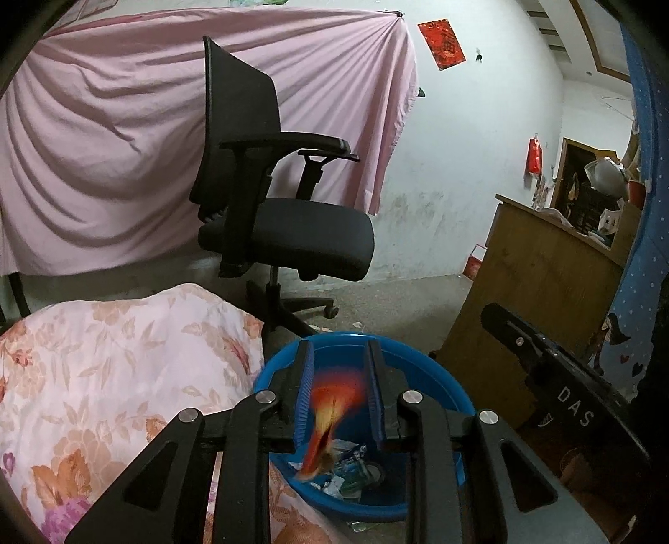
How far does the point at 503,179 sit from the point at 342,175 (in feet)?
5.306

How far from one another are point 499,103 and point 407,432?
2247mm

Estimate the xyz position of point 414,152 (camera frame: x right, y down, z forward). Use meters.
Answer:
(0.423, -0.698, 1.219)

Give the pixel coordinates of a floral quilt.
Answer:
(105, 377)

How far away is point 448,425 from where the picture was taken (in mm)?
62

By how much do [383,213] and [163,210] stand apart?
1.050 metres

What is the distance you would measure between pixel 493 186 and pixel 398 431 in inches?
87.58

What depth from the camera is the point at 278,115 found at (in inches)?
29.71

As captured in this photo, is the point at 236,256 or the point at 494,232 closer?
the point at 236,256

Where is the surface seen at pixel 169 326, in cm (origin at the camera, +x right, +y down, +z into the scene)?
(-16.2, 4.3, 20.9)

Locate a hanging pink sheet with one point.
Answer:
(105, 147)

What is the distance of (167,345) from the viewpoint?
0.192m

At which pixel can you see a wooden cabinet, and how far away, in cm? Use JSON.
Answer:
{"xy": [535, 301], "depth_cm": 50.7}

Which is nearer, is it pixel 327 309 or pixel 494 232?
pixel 494 232

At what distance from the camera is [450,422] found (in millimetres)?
67

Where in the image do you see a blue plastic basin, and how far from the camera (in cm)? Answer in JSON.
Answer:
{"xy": [439, 377], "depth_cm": 32.8}

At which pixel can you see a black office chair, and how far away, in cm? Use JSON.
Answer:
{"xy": [284, 234], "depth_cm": 51.6}

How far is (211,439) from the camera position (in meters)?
0.060

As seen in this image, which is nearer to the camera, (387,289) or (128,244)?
(128,244)

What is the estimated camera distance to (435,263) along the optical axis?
5.793 feet

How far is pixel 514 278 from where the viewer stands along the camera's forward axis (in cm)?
55.5

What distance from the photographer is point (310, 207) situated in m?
0.771
